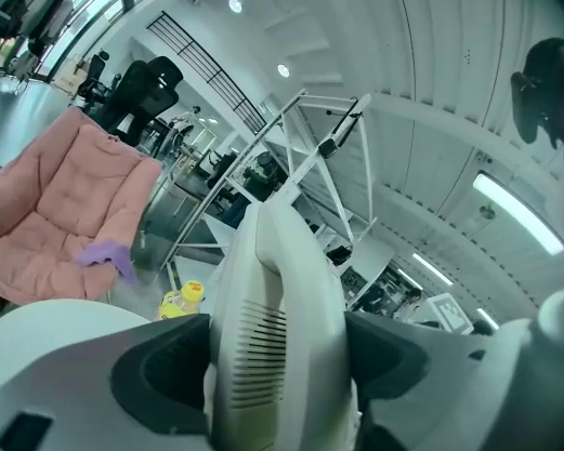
<question>Give me the depth of the yellow bottle seen at (182, 301). In m, please. Round it.</question>
<answer>~0.2 m.</answer>
<question>Is the surface at (288, 137) less than 2 m away from where the picture was taken? (Y/N)</question>
<answer>Y.</answer>
<question>Estimate the camera's range to the surface at (162, 259). In m, please. Round it.</question>
<answer>~1.2 m.</answer>
<question>How far from the yellow bottle seen at (182, 301) is the surface at (391, 111)? In m, please. Round it.</question>
<answer>~2.2 m.</answer>
<question>The surface at (395, 190) or the surface at (133, 296), which one's closer?</question>
<answer>The surface at (133, 296).</answer>
